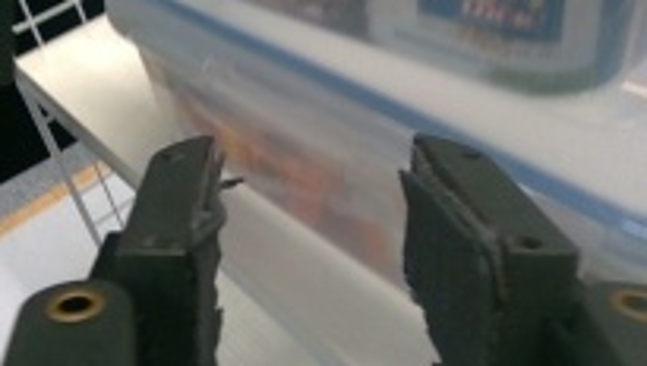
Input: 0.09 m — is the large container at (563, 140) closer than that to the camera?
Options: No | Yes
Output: No
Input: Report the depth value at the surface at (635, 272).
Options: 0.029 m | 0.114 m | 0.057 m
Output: 0.114 m
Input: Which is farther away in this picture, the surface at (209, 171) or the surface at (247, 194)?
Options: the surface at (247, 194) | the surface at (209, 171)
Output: the surface at (247, 194)
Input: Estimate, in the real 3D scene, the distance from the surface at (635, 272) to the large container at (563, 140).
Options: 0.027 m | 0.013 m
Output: 0.027 m
